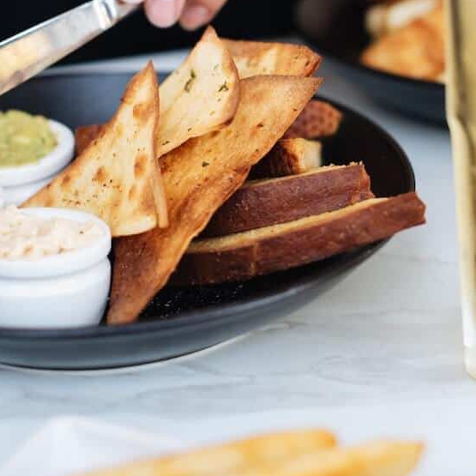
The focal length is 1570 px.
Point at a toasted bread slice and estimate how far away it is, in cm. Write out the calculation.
Pixel: (297, 242)
Endpoints: (171, 280), (422, 207)
Size in the image = √((422 − 171)² + (280 − 207)²) = 261 px
Physical size ≈ 10.1 cm
Depth = focal length × physical size / size in the image = 1570 × 10.1 / 261 = 60.8 cm
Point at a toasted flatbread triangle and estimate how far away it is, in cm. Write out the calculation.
Pixel: (203, 187)
Endpoints: (108, 321), (287, 78)
Size in the image = √((287 − 108)² + (321 − 78)²) = 302 px
Physical size ≈ 12.5 cm
Depth = focal length × physical size / size in the image = 1570 × 12.5 / 302 = 65.0 cm
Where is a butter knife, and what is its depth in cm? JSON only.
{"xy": [13, 59], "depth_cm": 71.5}
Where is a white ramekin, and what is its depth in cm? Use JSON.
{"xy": [39, 282], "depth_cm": 58.9}
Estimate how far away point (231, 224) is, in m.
0.639
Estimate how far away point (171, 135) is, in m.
0.683
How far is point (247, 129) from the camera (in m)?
0.660
